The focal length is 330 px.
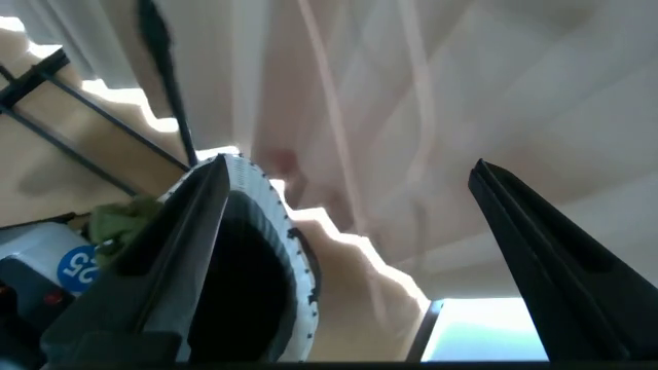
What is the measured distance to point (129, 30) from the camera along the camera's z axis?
765mm

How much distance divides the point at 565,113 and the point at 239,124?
763 millimetres

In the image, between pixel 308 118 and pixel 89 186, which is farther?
pixel 89 186

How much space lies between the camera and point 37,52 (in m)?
1.065

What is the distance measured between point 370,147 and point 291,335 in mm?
438

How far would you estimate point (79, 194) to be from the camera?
3.208ft

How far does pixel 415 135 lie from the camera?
0.652 m

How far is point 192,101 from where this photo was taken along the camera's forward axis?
3.191ft

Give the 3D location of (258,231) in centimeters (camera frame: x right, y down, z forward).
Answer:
(-18.2, 12.4, 89.3)

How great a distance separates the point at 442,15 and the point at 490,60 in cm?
9.0

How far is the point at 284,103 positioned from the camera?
75.7 centimetres

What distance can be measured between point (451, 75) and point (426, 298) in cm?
85.5

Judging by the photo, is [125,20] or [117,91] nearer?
[125,20]

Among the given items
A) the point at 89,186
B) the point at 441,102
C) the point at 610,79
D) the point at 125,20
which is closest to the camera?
the point at 610,79

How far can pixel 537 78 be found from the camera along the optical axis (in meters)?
0.437

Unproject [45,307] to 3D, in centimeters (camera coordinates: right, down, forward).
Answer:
(-58.7, 25.6, 68.6)

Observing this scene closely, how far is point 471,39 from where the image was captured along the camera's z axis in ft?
1.398

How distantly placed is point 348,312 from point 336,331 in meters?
0.066

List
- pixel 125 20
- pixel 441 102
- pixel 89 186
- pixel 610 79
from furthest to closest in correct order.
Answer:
1. pixel 89 186
2. pixel 125 20
3. pixel 441 102
4. pixel 610 79

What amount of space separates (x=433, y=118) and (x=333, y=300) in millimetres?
704

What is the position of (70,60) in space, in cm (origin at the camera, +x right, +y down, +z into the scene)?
(-78.0, -38.3, 100.1)

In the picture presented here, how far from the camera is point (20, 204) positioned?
3.080 feet

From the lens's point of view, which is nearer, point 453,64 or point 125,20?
point 453,64
